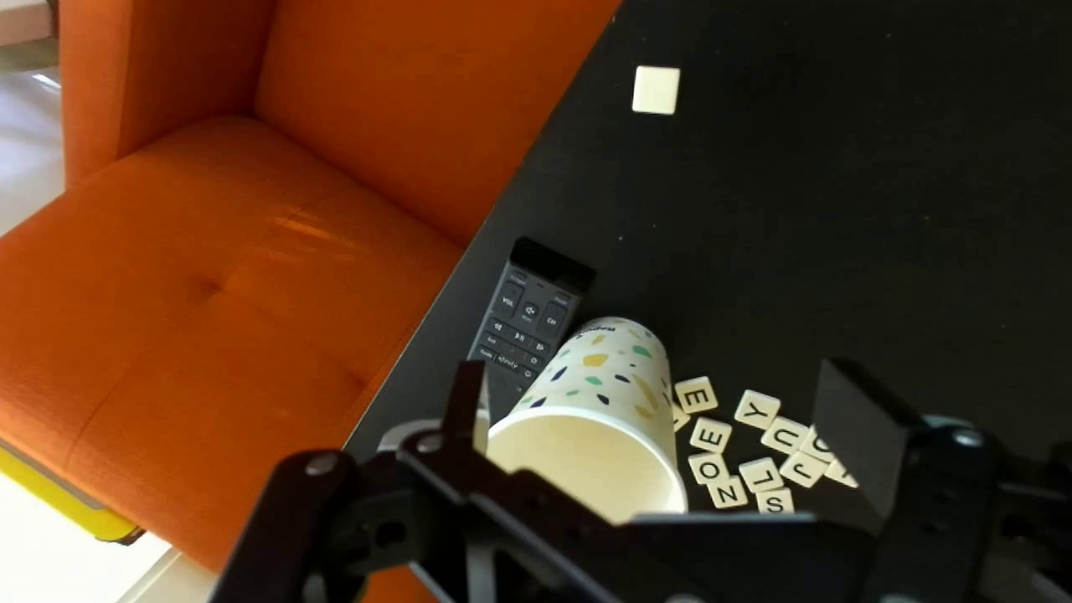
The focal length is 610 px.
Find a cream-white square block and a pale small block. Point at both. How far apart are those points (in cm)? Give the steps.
Cream-white square block: at (783, 436), depth ≈ 33.2 cm
Pale small block: at (657, 80), depth ≈ 27.7 cm
Gap in the image plane ≈ 19.0 cm
Depth gap = 33.2 − 27.7 = 5.5 cm
Distance = √(gap in the image plane² + depth gap²) = √(19.0² + 5.5²) = 19.8 cm
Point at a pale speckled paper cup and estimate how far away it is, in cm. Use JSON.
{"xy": [556, 442], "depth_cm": 30.3}
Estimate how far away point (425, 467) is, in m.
0.107
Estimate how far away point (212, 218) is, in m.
0.704
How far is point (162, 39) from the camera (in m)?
0.654
